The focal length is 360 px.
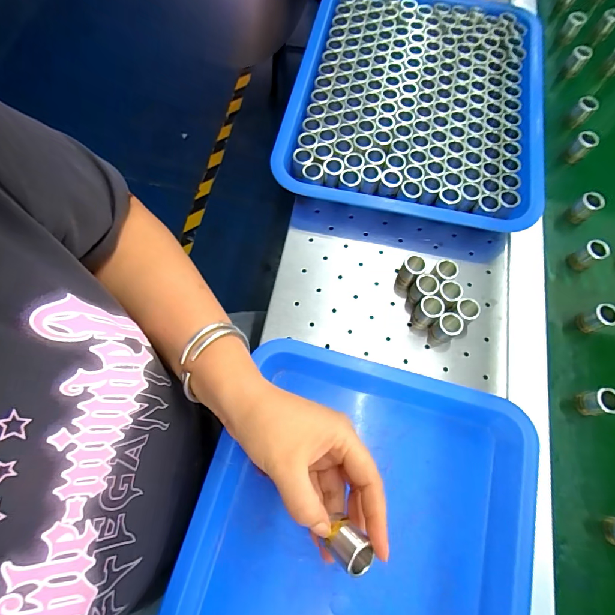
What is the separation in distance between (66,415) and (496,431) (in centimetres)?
31.9

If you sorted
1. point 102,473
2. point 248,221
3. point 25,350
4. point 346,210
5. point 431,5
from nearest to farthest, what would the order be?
point 25,350, point 102,473, point 346,210, point 431,5, point 248,221

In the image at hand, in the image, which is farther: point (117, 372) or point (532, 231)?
point (532, 231)

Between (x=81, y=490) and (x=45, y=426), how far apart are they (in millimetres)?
46

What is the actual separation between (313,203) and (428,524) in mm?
343

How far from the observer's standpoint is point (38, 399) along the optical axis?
0.184 metres

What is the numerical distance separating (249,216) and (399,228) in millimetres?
903

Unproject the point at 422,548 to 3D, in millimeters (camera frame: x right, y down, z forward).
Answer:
(94, 198, 289)

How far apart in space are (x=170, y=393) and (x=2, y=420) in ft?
0.377

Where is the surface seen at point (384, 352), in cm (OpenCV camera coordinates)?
(7.8, 4.6, 36.2)

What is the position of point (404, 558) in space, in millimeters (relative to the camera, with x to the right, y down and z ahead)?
(80, 205, 288)

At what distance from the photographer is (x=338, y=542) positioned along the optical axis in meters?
0.220

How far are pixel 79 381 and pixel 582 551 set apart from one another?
0.419 metres

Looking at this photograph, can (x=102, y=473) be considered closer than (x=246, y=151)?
Yes

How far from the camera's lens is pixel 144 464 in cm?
24.9

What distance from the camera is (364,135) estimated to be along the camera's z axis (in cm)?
42.6

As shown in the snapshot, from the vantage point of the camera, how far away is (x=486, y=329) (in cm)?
37.2

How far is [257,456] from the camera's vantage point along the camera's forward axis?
226mm

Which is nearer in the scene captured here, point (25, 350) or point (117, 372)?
point (25, 350)

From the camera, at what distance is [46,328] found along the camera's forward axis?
189 millimetres

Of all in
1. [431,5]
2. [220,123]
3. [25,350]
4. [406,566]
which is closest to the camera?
[25,350]

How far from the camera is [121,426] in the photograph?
8.83 inches

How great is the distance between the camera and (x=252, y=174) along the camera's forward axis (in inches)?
49.61
